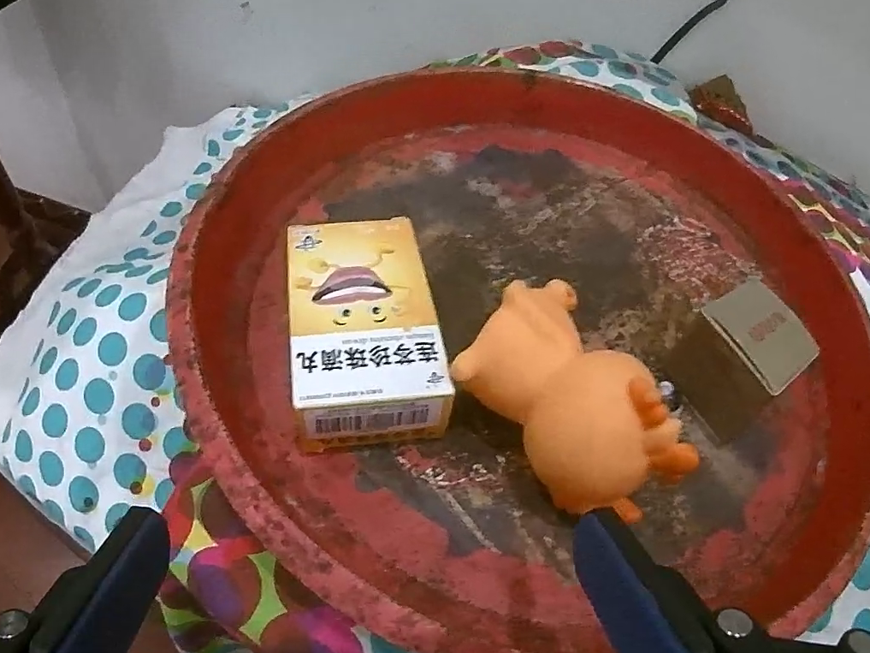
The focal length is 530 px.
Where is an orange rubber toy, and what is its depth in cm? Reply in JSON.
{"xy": [599, 431], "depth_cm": 13.8}
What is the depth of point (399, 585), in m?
0.156
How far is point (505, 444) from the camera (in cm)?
18.6
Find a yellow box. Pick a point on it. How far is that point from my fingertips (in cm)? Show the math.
Where the fingertips would meet: at (370, 502), depth ~ 13.1 cm
Yellow box: at (366, 346), depth ~ 17.3 cm
Forward = object depth - fingertip depth = 17.3 - 13.1 = 4.2 cm
Right of the fingertips ~ -0.1 cm
Down from the fingertips ~ -4.1 cm
Total distance = sqrt(forward**2 + right**2 + down**2) = sqrt(4.2**2 + (-0.1)**2 + (-4.1)**2) = 5.9 cm
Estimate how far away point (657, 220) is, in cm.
26.2
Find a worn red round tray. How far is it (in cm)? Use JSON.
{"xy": [513, 172], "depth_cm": 28.2}
